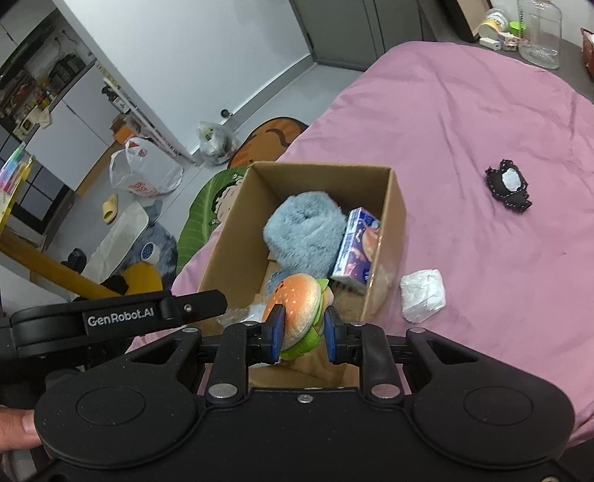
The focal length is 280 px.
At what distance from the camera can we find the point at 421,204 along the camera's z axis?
0.30 metres

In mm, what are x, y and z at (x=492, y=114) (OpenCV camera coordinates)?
(281, -195, 313)

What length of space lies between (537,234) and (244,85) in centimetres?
138.6

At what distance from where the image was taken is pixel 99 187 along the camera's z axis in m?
1.67

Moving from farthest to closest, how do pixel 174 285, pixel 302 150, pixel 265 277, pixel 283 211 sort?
pixel 302 150 → pixel 174 285 → pixel 265 277 → pixel 283 211

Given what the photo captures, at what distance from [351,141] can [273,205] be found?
15.5 centimetres

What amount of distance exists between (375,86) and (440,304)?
37.5 centimetres

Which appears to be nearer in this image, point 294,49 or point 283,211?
point 283,211

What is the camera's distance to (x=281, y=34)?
45.80 inches

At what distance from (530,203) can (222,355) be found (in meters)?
0.34

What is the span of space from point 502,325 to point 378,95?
38.3 cm

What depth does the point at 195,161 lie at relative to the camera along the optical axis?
4.070ft

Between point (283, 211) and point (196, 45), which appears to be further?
point (196, 45)

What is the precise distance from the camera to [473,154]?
29.9 cm

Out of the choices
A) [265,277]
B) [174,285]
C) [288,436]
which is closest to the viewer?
[288,436]

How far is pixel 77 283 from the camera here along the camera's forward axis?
2.436ft

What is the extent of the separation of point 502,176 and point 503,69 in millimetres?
283

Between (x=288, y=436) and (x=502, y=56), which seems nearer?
(x=288, y=436)

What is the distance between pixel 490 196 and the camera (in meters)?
0.27

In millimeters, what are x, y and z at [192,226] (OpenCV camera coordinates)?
(-466, -73, 1078)

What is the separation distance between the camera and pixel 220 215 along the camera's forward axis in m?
1.05

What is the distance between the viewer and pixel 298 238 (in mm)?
256

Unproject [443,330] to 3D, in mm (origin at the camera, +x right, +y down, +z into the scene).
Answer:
(133, 84, 235)
